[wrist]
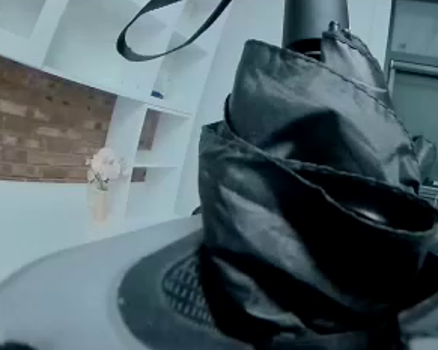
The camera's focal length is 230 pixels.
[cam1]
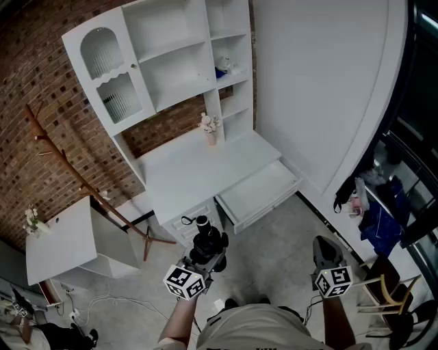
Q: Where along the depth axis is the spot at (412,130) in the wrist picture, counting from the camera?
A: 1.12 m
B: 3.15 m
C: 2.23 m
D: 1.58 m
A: A: 1.12 m
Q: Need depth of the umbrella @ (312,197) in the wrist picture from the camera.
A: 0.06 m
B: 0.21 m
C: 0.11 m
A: A: 0.06 m
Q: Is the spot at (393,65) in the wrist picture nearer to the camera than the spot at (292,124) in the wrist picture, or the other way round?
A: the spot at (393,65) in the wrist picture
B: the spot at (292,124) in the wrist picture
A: B: the spot at (292,124) in the wrist picture
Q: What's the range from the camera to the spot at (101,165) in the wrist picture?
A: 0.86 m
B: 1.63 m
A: A: 0.86 m
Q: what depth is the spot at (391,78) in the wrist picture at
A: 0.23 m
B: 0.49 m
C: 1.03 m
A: C: 1.03 m
